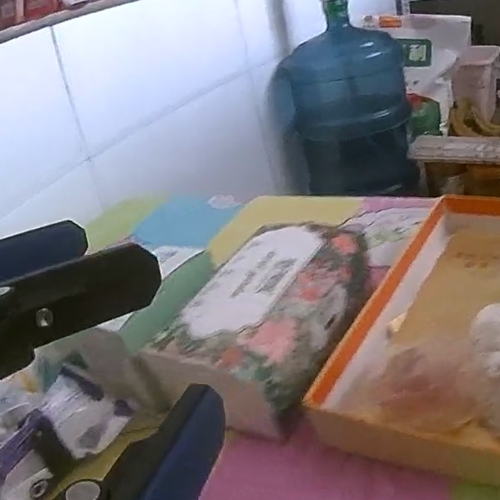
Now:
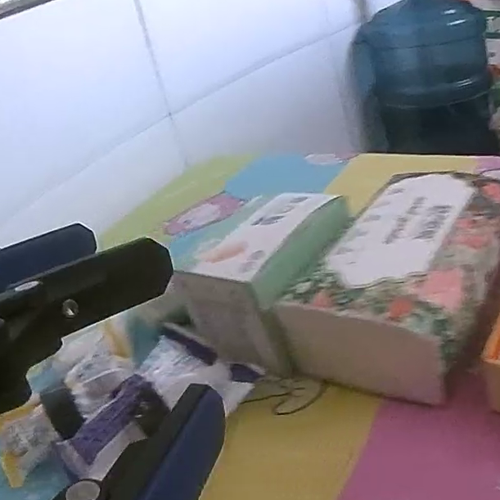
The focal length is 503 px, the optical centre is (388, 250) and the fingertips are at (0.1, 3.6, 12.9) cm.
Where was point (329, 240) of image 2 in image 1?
[189, 294]
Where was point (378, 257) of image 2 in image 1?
[222, 310]
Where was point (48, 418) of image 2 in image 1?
out of view
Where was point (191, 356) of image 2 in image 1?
[81, 393]
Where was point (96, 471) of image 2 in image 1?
[5, 490]
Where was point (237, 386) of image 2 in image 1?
[118, 420]
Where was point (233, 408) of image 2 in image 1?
[114, 438]
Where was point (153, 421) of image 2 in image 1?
[46, 448]
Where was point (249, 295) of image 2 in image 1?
[120, 343]
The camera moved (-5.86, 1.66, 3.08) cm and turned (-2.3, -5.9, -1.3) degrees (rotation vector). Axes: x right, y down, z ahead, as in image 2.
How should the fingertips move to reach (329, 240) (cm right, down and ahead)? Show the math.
In image 1: (189, 294)
Lens distortion: too large to triangulate
Depth by eye ~ 28.3 cm
Right of the camera = (x - centre x) * depth / focal length = (329 - 388) * 28.3 / 503 = -3.3 cm
Down from the camera = (y - centre y) * depth / focal length = (240 - 250) * 28.3 / 503 = -0.6 cm
Offset = (right, down, depth) - fingertips = (-3.3, -0.6, 28.3) - (0.1, 3.6, 12.9) = (-3.4, -4.2, 15.4) cm
Is that point where the fingertips would close? no
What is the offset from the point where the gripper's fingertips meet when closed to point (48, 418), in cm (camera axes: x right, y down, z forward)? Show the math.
In image 1: out of view, so can't triangulate
Depth by eye ~ 22.6 cm
Right of the camera ~ -19.3 cm
Down from the camera ~ 9.6 cm
Offset = (right, down, depth) - fingertips = (-19.3, 9.6, 22.6) - (0.1, 3.6, 12.9) = (-19.4, 6.0, 9.7) cm
Is that point where the fingertips would close? no
